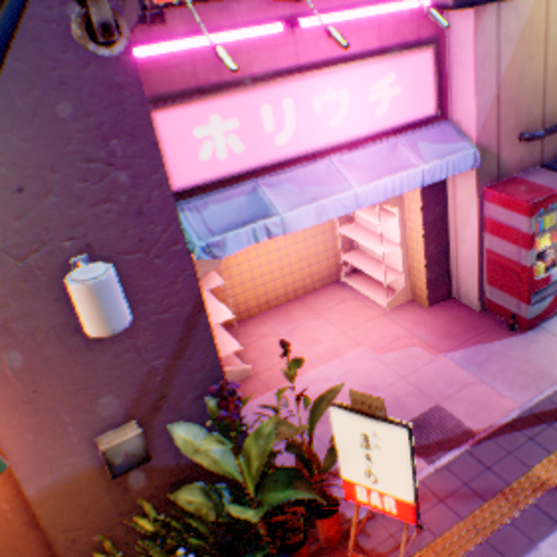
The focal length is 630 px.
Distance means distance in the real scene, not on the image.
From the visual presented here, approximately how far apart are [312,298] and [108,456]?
6.19 meters

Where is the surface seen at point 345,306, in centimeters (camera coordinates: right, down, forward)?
(118, 47, 1047)

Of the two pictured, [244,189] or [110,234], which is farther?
[244,189]

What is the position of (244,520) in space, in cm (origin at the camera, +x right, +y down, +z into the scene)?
(-23, 202, 543)

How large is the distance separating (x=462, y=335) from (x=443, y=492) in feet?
9.82

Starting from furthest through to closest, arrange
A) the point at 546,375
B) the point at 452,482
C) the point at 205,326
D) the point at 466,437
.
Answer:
the point at 546,375 → the point at 466,437 → the point at 452,482 → the point at 205,326

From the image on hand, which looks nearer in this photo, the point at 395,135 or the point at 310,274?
the point at 395,135

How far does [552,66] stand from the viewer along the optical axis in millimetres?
8470

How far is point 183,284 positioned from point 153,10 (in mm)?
2496

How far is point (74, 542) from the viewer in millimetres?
5410

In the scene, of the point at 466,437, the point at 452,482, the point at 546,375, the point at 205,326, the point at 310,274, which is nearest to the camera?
the point at 205,326

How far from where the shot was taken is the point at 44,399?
4869 mm

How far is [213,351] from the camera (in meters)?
5.37

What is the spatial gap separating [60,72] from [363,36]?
14.7 ft

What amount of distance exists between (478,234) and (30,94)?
6542 mm

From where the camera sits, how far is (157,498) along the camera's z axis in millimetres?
5638

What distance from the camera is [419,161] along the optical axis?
7.95 meters

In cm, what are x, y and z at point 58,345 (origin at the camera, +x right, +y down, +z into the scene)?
(-145, 47, 477)

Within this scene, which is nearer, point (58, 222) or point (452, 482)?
point (58, 222)

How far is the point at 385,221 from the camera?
31.1 ft

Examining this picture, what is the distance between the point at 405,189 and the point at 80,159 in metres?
4.53

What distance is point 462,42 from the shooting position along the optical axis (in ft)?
25.9

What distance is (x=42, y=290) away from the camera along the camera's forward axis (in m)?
4.59
